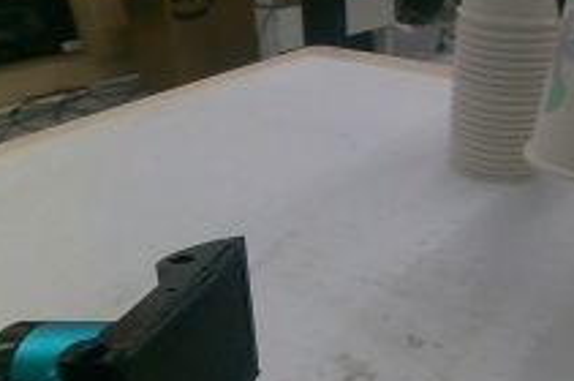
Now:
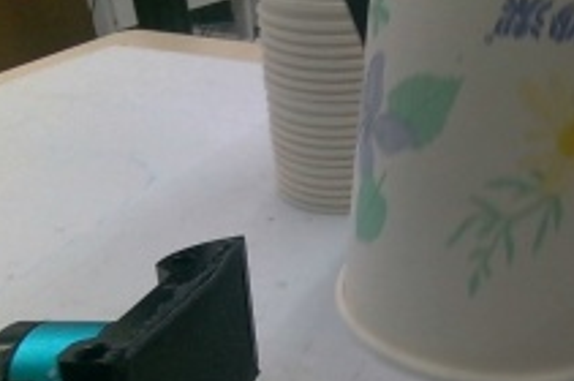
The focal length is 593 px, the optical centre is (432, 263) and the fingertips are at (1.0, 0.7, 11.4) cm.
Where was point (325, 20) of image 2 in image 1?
[510, 32]
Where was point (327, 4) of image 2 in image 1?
[513, 20]
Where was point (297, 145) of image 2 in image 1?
[476, 126]
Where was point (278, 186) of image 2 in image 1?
[452, 160]
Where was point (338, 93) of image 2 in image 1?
[517, 88]
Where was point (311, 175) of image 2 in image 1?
[484, 150]
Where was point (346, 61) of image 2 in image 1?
[522, 63]
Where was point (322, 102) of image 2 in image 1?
[503, 93]
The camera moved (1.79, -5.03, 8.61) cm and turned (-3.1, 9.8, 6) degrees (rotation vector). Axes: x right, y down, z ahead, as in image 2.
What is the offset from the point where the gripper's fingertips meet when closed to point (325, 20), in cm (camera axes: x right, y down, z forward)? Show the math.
In image 1: (510, 32)
Lens distortion: small
Without the rotation = (510, 32) rotated by (3.1, -9.8, -6) degrees = (382, -6)
Disparity in x = 382 − 325 = 57 px
Pixels from centre = 382 − 432 = -50 px
Depth = (focal length × move right − pixels from centre × move ahead) / disparity = (593 × 1.79 − (-50) × 8.61) / 57 = (1061.47 − (-430.5)) / 57 = 1491.97 / 57 = 26.2 cm
Right of the camera = (x − centre x) × depth / focal length = (325 − 432) × 26.2 / 593 = -4.7 cm
Down from the camera = (y − centre y) × depth / focal length = (20 − 263) × 26.2 / 593 = -10.7 cm
Offset = (right, down, depth) − fingertips = (-4.7, -10.7, 26.2) − (1.0, 0.7, 11.4) = (-5.7, -11.4, 14.8) cm
Between the fingers? no
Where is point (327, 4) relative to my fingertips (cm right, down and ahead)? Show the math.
In image 1: (513, 20)
Lens distortion: small
Without the rotation = (513, 20) rotated by (3.1, -9.8, -6) degrees = (384, -19)
Disparity in x = 384 − 327 = 57 px
Pixels from centre = 384 − 432 = -48 px
Depth = (focal length × move right − pixels from centre × move ahead) / disparity = (593 × 1.79 − (-48) × 8.61) / 57 = (1061.47 − (-413.28)) / 57 = 1474.75 / 57 = 25.9 cm
Right of the camera = (x − centre x) × depth / focal length = (327 − 432) × 25.9 / 593 = -4.6 cm
Down from the camera = (y − centre y) × depth / focal length = (4 − 263) × 25.9 / 593 = -11.3 cm
Offset = (right, down, depth) − fingertips = (-4.6, -11.3, 25.9) − (1.0, 0.7, 11.4) = (-5.6, -12.0, 14.5) cm
Between the fingers? no
